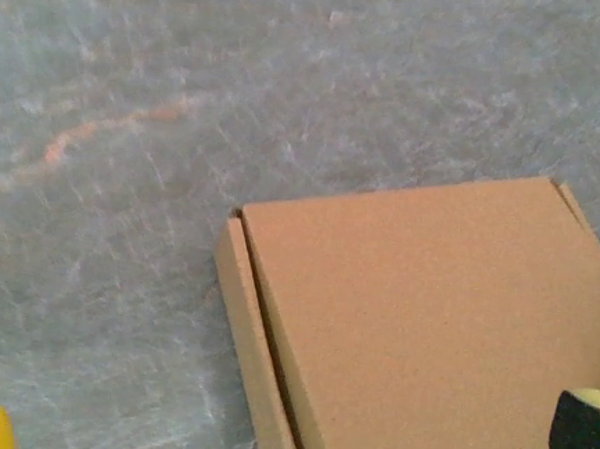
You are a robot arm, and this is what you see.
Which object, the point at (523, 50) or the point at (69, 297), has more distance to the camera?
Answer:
The point at (523, 50).
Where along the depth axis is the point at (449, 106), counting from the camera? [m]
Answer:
0.384 metres.
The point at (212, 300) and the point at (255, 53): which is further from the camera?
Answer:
The point at (255, 53).
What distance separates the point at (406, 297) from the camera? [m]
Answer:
0.243 metres.
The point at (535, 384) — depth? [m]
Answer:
0.239 metres.
